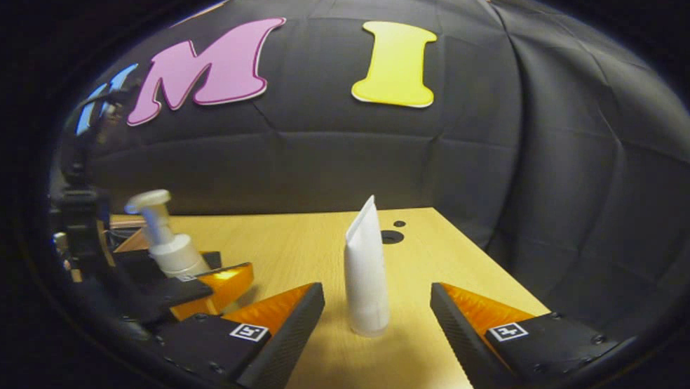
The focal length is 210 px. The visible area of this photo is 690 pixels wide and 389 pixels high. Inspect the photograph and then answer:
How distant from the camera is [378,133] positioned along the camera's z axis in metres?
0.40

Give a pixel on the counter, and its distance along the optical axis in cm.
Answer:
[321, 243], 35.2 cm

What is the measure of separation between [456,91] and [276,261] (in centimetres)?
50.4

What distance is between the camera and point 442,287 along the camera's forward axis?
11.7cm

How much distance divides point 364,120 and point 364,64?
0.448 feet

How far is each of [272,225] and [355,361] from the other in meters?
0.34

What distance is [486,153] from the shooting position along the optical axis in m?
0.43

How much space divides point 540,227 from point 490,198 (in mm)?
204

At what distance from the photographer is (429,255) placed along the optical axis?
304 millimetres

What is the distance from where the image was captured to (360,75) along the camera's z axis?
1.097 ft

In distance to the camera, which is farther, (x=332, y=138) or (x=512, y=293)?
(x=332, y=138)

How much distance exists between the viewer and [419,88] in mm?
352

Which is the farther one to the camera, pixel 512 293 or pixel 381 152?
pixel 381 152

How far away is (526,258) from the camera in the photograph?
0.45 metres

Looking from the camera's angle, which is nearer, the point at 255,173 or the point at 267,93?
the point at 267,93

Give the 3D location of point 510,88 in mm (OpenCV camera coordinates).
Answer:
(410, -349, 341)

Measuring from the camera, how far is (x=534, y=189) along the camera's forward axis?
0.42 m

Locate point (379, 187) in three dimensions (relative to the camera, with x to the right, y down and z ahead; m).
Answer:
(0.075, -0.019, 0.459)
